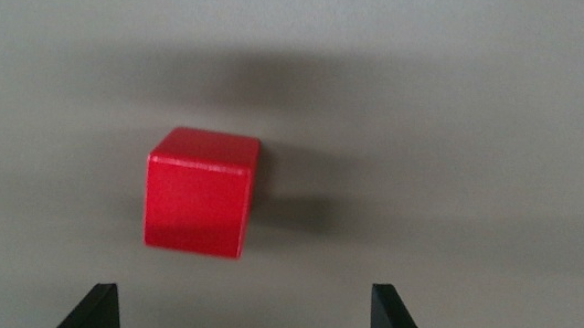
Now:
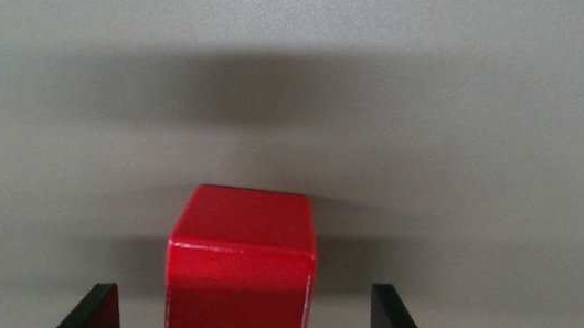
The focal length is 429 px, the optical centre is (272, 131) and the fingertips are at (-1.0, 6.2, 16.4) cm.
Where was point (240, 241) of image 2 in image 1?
[200, 159]
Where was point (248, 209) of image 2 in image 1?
[211, 143]
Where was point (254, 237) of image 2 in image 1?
[211, 157]
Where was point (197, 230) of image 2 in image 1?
[171, 152]
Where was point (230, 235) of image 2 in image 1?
[194, 156]
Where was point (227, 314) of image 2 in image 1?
[189, 211]
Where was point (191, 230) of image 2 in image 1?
[166, 151]
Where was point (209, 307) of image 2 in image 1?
[176, 205]
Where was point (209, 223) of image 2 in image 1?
[180, 148]
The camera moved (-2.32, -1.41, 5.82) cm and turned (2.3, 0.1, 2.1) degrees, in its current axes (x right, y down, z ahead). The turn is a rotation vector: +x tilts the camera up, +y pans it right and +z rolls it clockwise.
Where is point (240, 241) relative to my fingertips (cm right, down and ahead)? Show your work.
In image 1: (200, 159)
Lens distortion: small
Without the rotation = (200, 159) rotated by (-2.3, -0.1, -2.1) degrees = (200, 179)
Disparity in y = 179 − 241 = -62 px
Pixels from centre = 179 − 131 = 48 px
Depth = (focal length × move down − pixels from centre × move ahead) / disparity = (429 × (-1.41) − 48 × 5.82) / (-62) = (-604.89 − 279.36) / (-62) = -884.25 / (-62) = 14.3 cm
Right of the camera = (x − centre x) × depth / focal length = (240 − 272) × 14.3 / 429 = -1.1 cm
Down from the camera = (y − centre y) × depth / focal length = (241 − 131) × 14.3 / 429 = 3.7 cm
Offset = (right, down, depth) − fingertips = (-1.1, 3.7, 14.3) − (-1.0, 6.2, 16.4) = (-0.1, -2.5, -2.1) cm
Would closing now pinch that exact spot? no
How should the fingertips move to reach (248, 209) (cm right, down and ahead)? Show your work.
In image 1: (211, 143)
Lens distortion: small
Without the rotation = (211, 143) rotated by (-2.3, -0.1, -2.1) degrees = (211, 163)
Disparity in y = 163 − 209 = -46 px
Pixels from centre = 163 − 131 = 32 px
Depth = (focal length × move down − pixels from centre × move ahead) / disparity = (429 × (-1.41) − 32 × 5.82) / (-46) = (-604.89 − 186.24) / (-46) = -791.13 / (-46) = 17.2 cm
Right of the camera = (x − centre x) × depth / focal length = (248 − 272) × 17.2 / 429 = -1.0 cm
Down from the camera = (y − centre y) × depth / focal length = (209 − 131) × 17.2 / 429 = 3.1 cm
Offset = (right, down, depth) − fingertips = (-1.0, 3.1, 17.2) − (-1.0, 6.2, 16.4) = (0.0, -3.1, 0.8) cm
Would closing now pinch that exact spot? no
